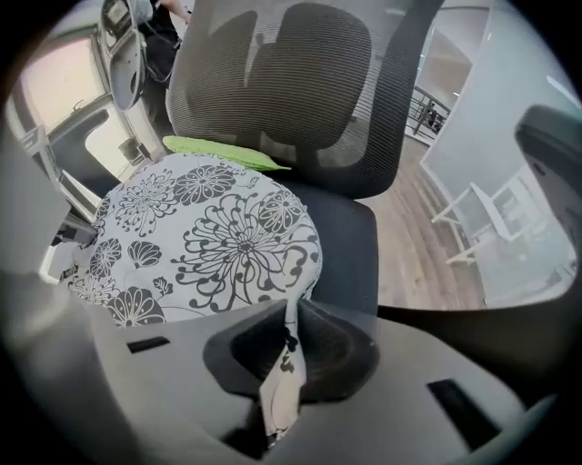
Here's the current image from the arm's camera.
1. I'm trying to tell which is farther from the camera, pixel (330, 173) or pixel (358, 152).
pixel (330, 173)
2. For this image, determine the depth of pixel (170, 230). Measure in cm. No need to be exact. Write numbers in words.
fourteen centimetres
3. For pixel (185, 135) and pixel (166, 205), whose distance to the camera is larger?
pixel (185, 135)
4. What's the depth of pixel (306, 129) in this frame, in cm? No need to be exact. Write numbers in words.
eighteen centimetres
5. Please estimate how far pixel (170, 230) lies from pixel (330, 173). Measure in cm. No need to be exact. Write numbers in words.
twenty-five centimetres
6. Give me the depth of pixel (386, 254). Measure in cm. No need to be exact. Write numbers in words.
sixty-five centimetres
